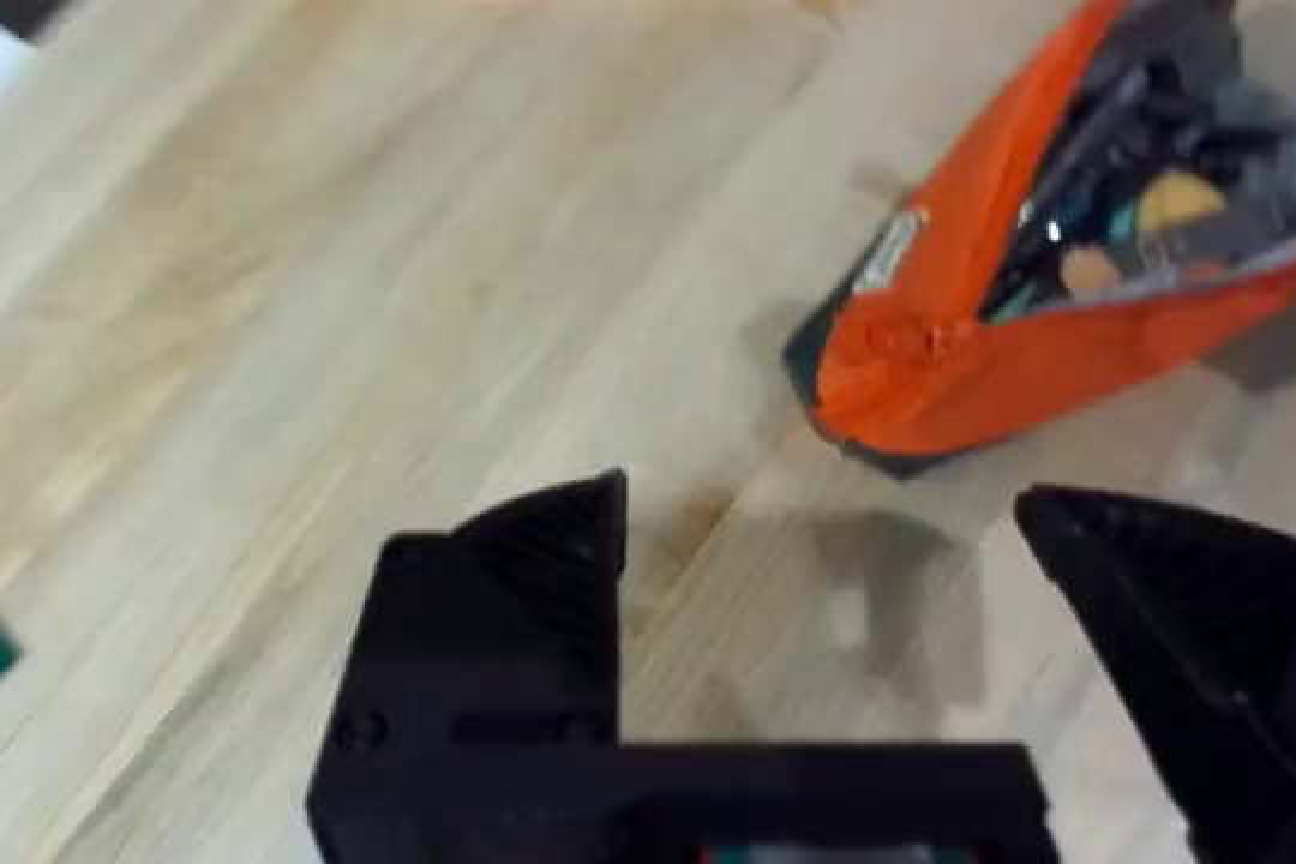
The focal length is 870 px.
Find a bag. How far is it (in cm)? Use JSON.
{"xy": [994, 337], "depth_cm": 29.6}
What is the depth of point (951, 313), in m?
0.295
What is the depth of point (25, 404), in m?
0.389
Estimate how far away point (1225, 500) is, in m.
0.364
